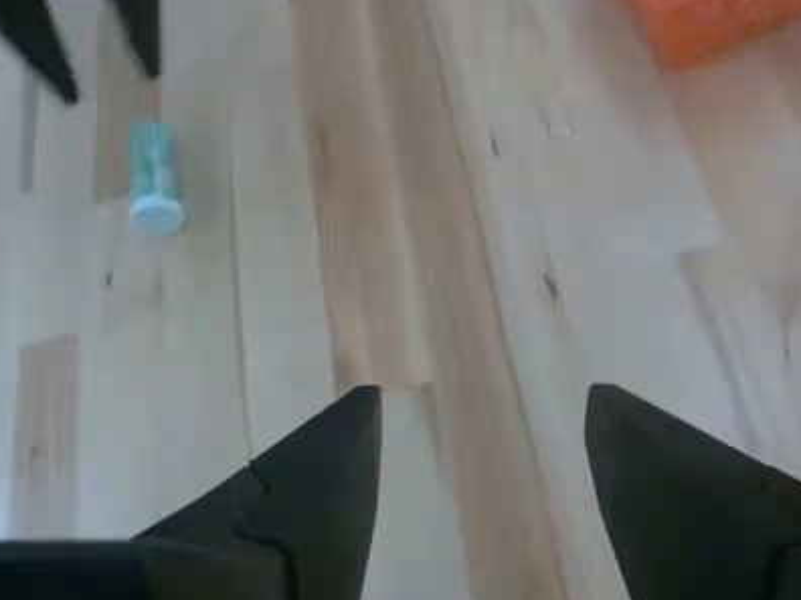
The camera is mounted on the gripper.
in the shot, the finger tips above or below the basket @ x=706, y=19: below
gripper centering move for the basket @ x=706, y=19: right 4.1 in; up 2.7 in
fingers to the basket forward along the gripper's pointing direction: 7.5 in
